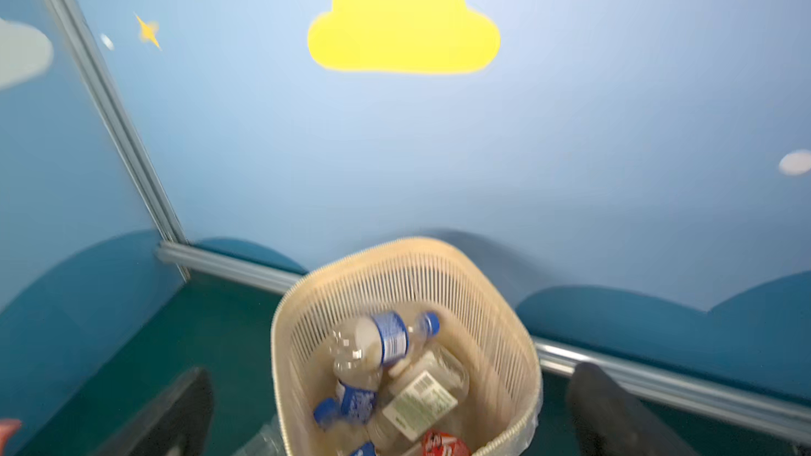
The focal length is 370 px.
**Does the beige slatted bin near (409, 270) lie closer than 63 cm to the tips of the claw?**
yes

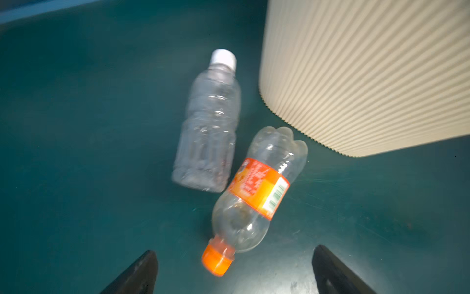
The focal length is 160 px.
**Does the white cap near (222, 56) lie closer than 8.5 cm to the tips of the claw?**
no

